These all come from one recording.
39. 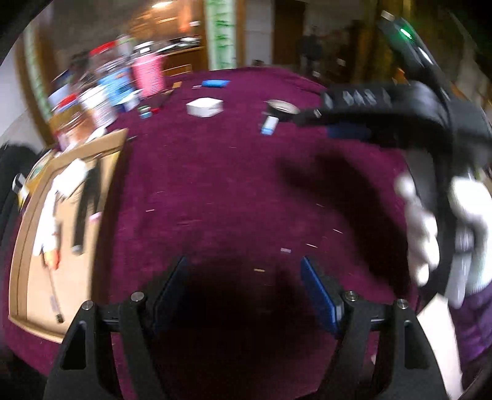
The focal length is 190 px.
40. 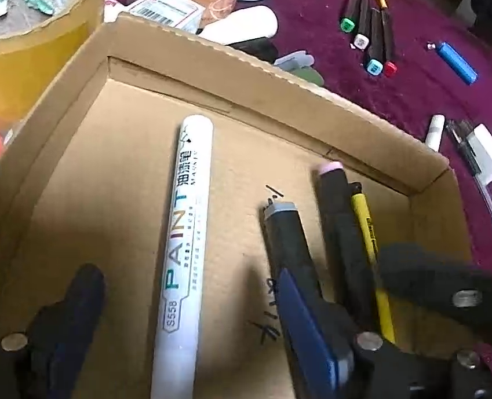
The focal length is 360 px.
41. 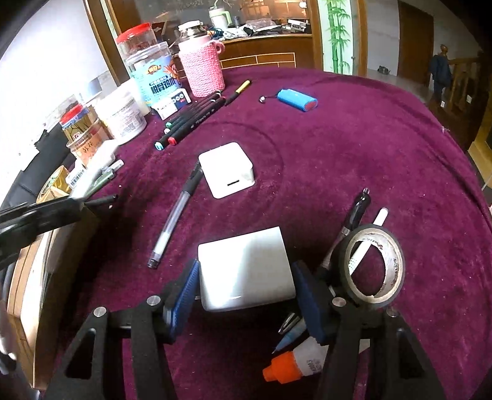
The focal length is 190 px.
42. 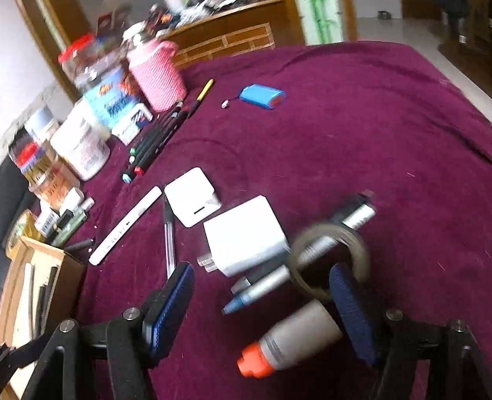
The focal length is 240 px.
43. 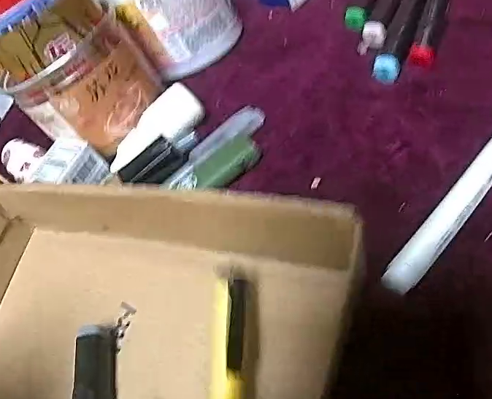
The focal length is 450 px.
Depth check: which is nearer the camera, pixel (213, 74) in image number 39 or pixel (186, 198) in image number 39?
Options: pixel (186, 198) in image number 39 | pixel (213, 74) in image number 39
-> pixel (186, 198) in image number 39
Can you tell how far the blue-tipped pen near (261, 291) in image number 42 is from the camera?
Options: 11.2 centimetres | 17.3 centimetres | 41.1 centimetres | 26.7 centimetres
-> 17.3 centimetres
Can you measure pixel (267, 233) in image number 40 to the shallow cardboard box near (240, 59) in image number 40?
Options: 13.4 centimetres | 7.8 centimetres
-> 7.8 centimetres
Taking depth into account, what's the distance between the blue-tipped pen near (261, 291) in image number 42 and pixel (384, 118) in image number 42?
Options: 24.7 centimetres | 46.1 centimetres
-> 24.7 centimetres
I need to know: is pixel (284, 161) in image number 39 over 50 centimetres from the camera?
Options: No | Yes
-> No
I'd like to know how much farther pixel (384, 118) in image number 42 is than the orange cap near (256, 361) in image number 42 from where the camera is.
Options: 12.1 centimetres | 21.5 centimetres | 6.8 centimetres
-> 12.1 centimetres
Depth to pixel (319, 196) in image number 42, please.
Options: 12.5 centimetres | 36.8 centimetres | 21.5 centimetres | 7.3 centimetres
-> 21.5 centimetres
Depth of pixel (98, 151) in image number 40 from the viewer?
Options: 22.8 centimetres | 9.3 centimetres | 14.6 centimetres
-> 14.6 centimetres
